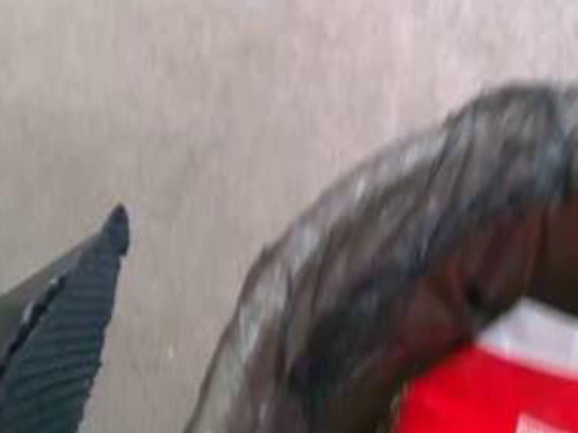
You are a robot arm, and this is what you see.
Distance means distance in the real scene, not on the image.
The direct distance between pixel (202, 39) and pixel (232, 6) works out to 4 centimeters.
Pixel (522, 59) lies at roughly 54 centimeters from the camera.
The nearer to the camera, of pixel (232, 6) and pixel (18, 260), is pixel (18, 260).
